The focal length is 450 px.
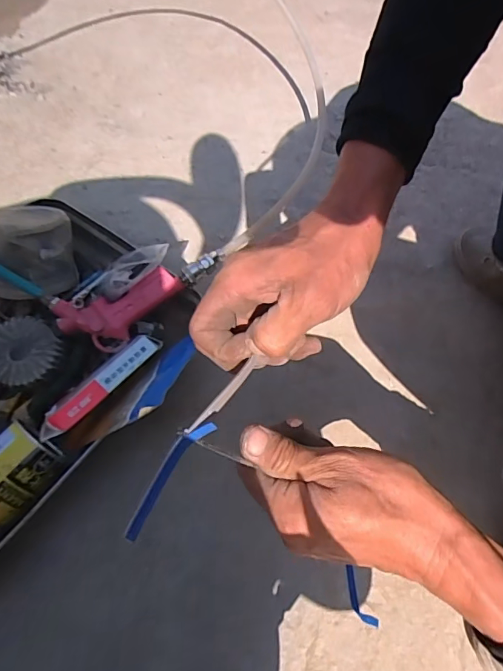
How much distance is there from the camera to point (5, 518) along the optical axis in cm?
42.1

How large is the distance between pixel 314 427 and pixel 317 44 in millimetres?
809

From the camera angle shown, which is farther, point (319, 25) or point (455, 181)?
point (319, 25)

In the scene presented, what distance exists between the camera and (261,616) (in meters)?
0.421

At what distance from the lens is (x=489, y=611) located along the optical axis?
8.99 inches

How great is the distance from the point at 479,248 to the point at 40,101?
768 mm

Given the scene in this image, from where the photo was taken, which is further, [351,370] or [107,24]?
[107,24]

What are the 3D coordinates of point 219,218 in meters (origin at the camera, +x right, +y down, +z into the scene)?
(-0.041, -0.171, 0.637)

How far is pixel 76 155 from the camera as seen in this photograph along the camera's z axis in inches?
28.21

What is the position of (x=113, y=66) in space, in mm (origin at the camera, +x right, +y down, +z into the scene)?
(-255, -515, 848)

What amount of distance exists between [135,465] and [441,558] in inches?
13.02

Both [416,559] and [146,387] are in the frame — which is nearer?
[416,559]

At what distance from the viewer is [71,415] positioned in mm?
422

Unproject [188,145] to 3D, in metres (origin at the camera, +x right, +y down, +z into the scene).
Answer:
(-0.097, -0.315, 0.729)

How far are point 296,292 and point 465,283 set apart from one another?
0.424 metres

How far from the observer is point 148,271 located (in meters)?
0.480

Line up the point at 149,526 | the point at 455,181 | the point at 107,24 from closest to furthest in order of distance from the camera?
1. the point at 149,526
2. the point at 455,181
3. the point at 107,24

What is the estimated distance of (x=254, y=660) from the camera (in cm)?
40.7

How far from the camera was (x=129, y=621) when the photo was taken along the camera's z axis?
1.393ft

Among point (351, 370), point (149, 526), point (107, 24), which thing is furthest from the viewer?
point (107, 24)

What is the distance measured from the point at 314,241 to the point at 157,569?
35.1cm

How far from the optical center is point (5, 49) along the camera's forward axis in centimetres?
87.2

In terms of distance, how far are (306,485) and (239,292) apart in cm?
11.9
